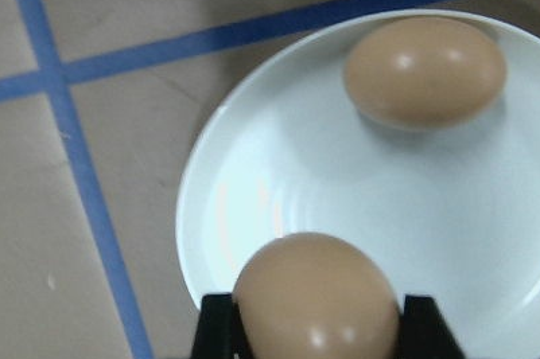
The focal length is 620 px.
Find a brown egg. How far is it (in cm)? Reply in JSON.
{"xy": [315, 320], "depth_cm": 13.9}
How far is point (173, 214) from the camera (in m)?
0.275
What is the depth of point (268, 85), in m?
0.245
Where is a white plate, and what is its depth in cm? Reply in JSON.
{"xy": [494, 211], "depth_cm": 26.8}
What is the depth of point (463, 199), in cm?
26.7
